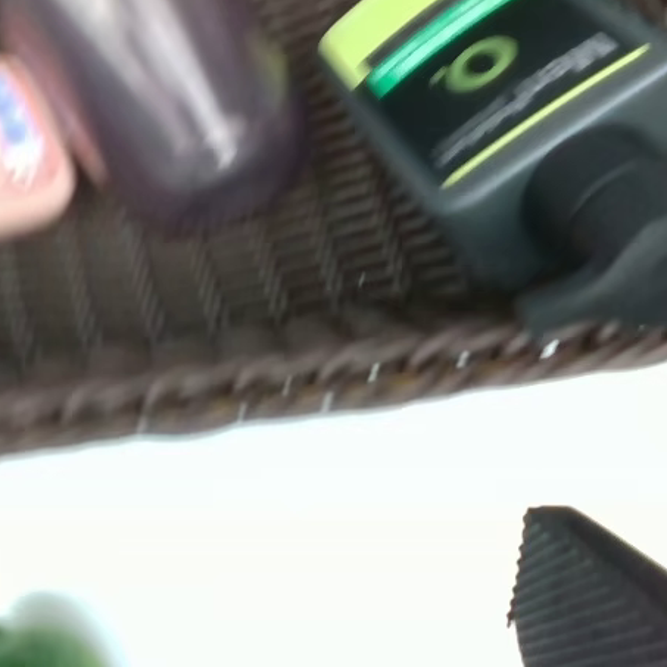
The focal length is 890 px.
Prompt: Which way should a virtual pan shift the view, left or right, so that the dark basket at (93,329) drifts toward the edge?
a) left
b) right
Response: b

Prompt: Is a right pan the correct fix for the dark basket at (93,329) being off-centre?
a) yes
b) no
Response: b

